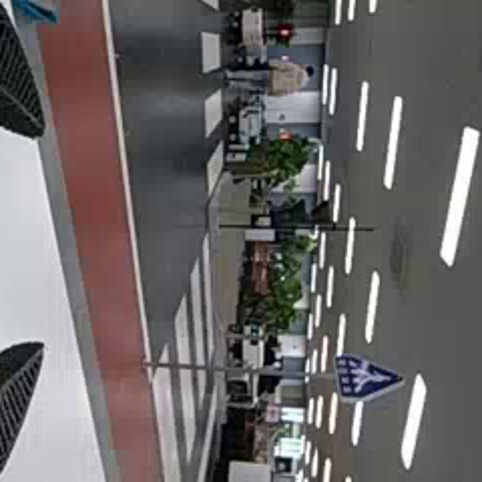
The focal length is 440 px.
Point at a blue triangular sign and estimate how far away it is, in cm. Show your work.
Location: (368, 380)
Opposite edges: (336, 378), (402, 378)
Span in the image = 402 - 336 = 66 px
Real span: about 49.2 cm
Distance from the camera = focal length * real span / span in the image = 440 * 49.2 / 66 = 328.0 cm
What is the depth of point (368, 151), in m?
7.799
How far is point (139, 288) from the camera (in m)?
3.562
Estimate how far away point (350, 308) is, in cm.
883.2
